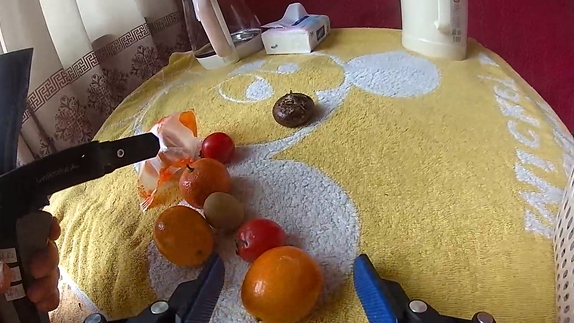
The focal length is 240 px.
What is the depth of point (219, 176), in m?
0.17
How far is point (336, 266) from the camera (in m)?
0.13
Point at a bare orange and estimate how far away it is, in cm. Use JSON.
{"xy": [204, 178], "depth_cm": 16.5}
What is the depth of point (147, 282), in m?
0.15
